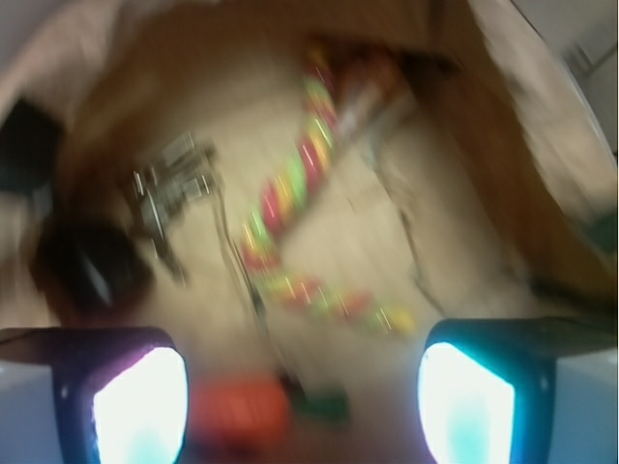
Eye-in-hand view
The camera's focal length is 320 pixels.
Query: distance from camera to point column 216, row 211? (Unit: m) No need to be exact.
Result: 0.19 m
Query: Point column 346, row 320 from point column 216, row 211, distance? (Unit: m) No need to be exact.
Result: 0.10 m
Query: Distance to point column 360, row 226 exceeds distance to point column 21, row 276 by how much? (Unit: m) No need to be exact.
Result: 0.09 m
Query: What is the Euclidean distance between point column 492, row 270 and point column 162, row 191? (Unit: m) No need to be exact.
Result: 0.21 m
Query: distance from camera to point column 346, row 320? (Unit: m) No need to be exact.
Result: 0.19 m
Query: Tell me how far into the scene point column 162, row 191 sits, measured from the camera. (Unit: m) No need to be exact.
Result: 0.19 m
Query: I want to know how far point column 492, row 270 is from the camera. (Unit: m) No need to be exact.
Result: 0.19 m
